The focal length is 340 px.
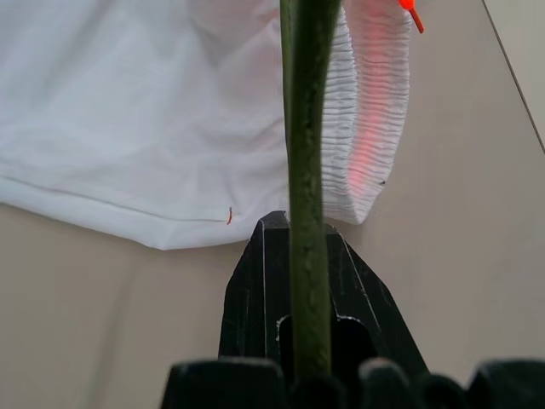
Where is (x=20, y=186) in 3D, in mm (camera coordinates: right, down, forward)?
(-133, -8, 181)

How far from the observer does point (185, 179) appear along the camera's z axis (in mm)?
179

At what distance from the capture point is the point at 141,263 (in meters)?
0.183

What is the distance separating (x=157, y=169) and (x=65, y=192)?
53mm

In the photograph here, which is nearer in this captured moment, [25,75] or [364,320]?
[364,320]

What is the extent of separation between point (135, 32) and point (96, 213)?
0.114 metres

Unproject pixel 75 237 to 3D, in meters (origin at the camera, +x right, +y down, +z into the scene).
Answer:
(-0.103, 0.020, 0.181)

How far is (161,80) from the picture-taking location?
194 millimetres

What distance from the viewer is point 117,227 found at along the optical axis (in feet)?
0.600

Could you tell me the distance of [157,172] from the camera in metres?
0.179

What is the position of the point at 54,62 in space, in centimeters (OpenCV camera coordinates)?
(-12.5, -8.1, 19.8)

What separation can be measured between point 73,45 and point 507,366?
243 mm

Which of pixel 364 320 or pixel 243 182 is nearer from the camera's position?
pixel 364 320

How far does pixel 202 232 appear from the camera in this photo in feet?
0.581

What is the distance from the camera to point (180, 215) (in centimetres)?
17.4

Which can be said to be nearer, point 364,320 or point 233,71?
point 364,320

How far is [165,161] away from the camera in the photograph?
0.180 metres

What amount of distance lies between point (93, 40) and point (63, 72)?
2.6 centimetres

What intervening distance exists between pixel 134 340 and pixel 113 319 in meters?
0.015

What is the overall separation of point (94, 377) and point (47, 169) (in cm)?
11.6

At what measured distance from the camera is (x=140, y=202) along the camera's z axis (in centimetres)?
18.1
